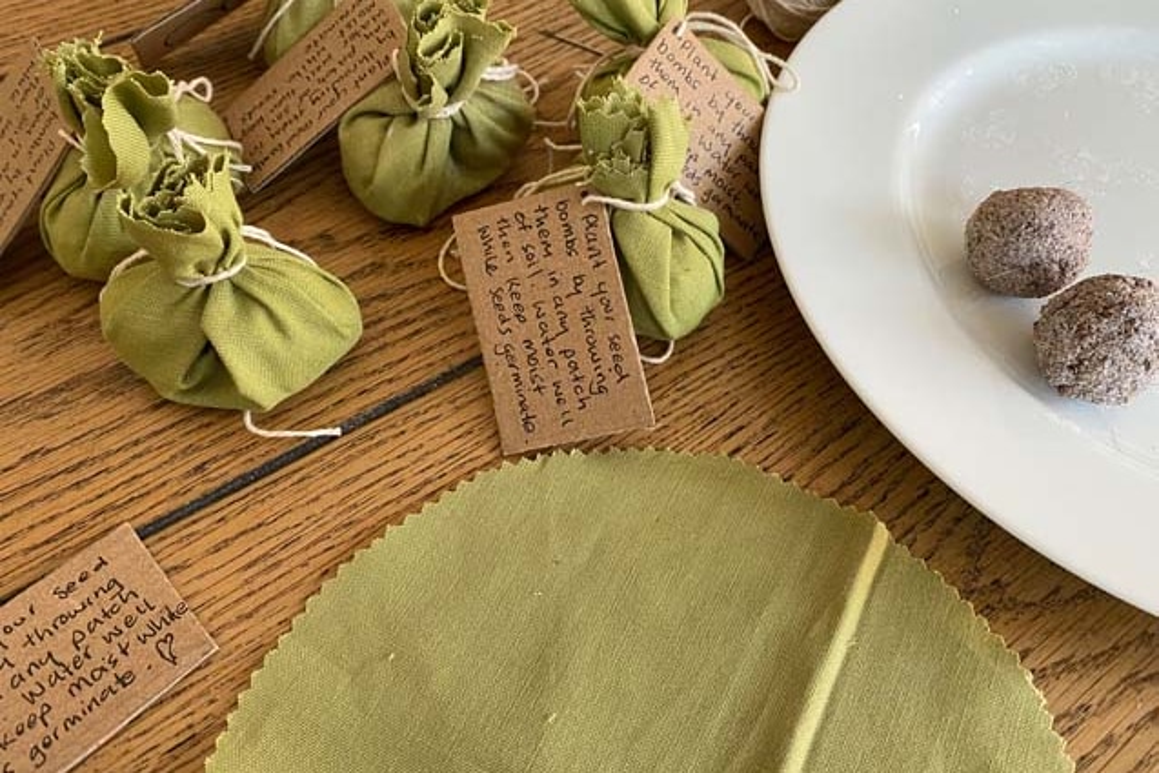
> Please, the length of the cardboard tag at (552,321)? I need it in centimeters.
6.9 centimeters.
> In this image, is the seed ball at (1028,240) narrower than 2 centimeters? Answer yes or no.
No.
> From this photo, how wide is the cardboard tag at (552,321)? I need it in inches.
1.6 inches.
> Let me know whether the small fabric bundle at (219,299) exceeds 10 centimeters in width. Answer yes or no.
No.
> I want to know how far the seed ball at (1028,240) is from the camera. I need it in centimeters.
47.5 centimeters.
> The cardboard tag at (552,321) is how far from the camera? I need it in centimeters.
47.8 centimeters.
